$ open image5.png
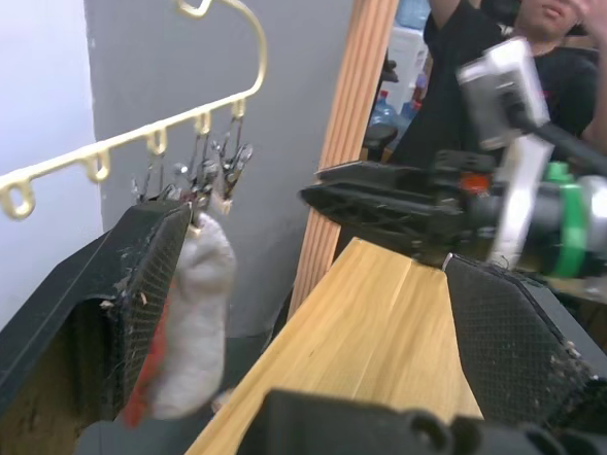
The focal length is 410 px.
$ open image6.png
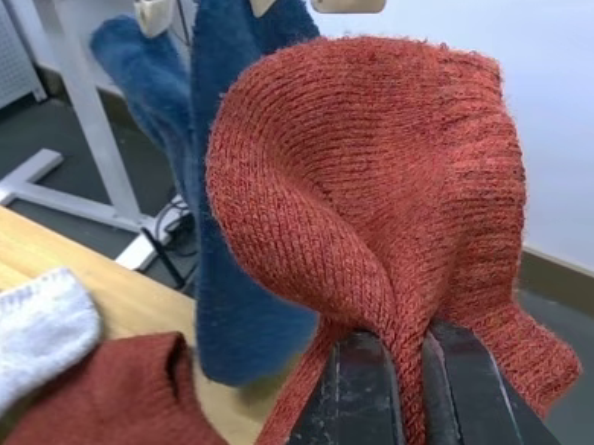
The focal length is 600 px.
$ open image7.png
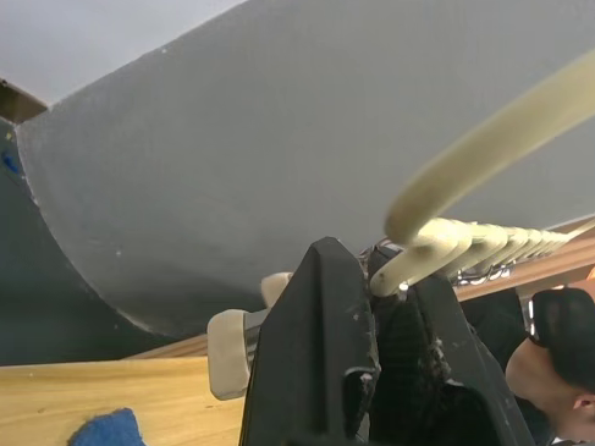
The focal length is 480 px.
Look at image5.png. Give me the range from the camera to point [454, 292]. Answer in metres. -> Looking through the camera, point [454, 292] is about 0.10 m away.
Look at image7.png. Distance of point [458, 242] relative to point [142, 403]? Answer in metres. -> A straight line from point [142, 403] to point [458, 242] would be 0.32 m long.
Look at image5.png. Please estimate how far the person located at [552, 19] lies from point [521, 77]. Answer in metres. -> The real-world distance between the person located at [552, 19] and point [521, 77] is approximately 0.84 m.
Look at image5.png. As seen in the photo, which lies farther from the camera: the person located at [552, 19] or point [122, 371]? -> Of the two, the person located at [552, 19] and point [122, 371], the farther is the person located at [552, 19].
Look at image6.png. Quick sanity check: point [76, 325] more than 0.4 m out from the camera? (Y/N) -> N
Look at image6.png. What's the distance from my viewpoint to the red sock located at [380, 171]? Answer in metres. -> The camera sees the red sock located at [380, 171] at a depth of 0.12 m.
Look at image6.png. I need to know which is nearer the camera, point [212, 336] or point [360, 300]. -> Of the two, point [212, 336] and point [360, 300], the one nearest the camera is point [360, 300].
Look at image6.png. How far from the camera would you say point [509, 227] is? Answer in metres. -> From where the picture was taken, point [509, 227] is about 0.11 m away.
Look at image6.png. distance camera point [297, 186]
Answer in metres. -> The camera depth at point [297, 186] is 0.11 m.
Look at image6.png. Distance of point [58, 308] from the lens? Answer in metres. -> The distance from the camera to point [58, 308] is 0.32 m.
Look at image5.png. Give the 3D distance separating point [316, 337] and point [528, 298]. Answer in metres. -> Taking depth into account, point [316, 337] and point [528, 298] are 0.39 m apart.
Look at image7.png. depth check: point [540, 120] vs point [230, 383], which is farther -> Of point [540, 120] and point [230, 383], the more distant from the viewpoint is point [230, 383].
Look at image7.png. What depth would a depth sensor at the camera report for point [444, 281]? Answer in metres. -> Along the camera's viewing axis, point [444, 281] is 0.08 m out.
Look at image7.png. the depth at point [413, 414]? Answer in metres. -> The depth of point [413, 414] is 0.07 m.
